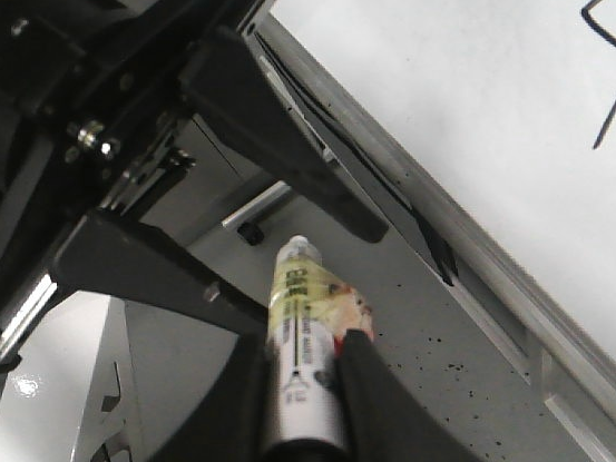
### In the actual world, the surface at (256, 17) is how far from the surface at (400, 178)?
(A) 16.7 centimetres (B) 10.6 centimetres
A

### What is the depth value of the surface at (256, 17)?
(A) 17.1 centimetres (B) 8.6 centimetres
A

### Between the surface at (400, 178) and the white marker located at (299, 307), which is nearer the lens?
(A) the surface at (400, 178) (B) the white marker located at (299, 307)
B

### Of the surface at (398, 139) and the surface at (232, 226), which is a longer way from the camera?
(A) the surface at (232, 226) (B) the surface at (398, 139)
A

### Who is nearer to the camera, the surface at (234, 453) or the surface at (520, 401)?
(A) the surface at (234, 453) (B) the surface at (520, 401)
A

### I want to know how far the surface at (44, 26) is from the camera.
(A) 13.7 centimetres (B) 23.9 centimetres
A

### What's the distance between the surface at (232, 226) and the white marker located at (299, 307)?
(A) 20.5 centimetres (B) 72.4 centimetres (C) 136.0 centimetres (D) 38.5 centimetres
C

